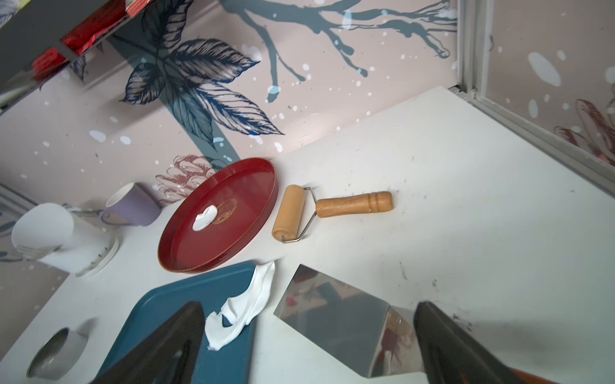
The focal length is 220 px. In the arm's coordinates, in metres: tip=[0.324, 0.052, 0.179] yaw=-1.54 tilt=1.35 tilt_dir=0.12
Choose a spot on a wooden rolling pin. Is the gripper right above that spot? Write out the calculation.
Wooden rolling pin: pixel (376, 202)
Where the gripper would land: below the image
Gap right in the image ≈ 0.048 m
Gap up in the image ≈ 0.187 m
Image right, in the arm's axes = (cos(yaw), sin(yaw)) = (cos(-1.54), sin(-1.54)) = (0.031, -1.000)
Image up, in the arm's axes = (-sin(yaw), cos(yaw)) = (1.000, 0.031)
Move = gap right × image right + gap up × image up = 0.048 × (0.031, -1.000) + 0.187 × (1.000, 0.031) = (0.188, -0.042) m
Target = tip + move = (0.324, 0.052) + (0.188, -0.042) = (0.512, 0.010) m
Distance to move = √(0.188² + (-0.042)²) = 0.193 m
Lined up (within 0.02 m)? 0.193 ≥ 0.02, so no
